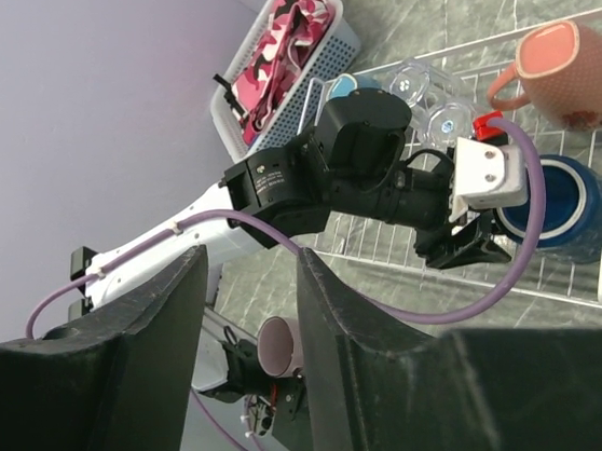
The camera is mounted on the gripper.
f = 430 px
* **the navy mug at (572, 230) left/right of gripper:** Right
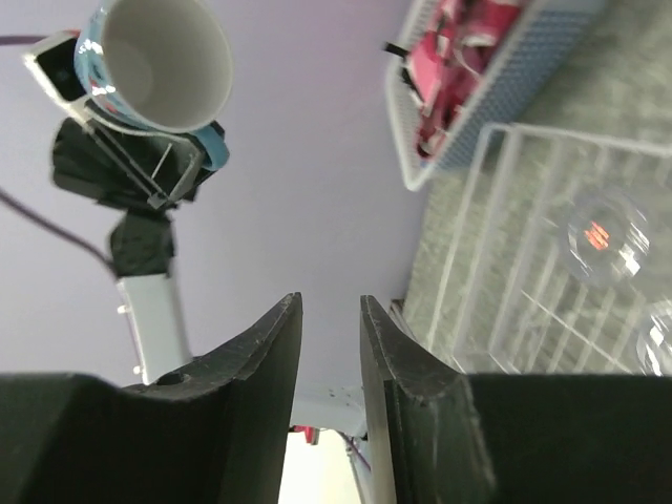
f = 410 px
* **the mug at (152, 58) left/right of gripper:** Left
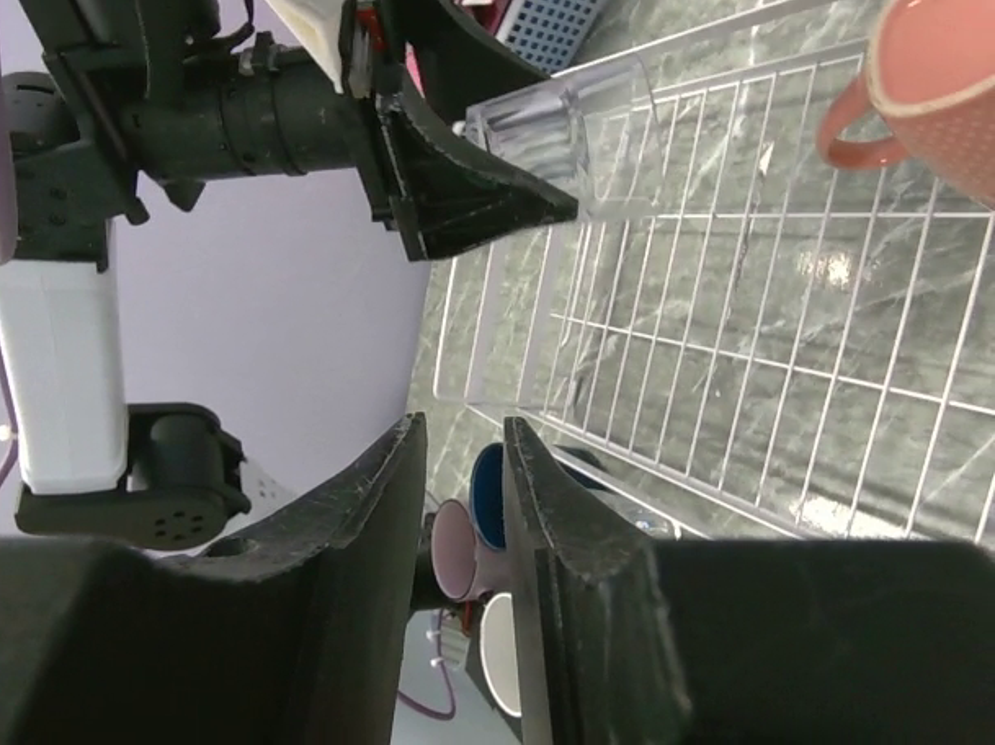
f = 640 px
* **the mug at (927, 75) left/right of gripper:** Right
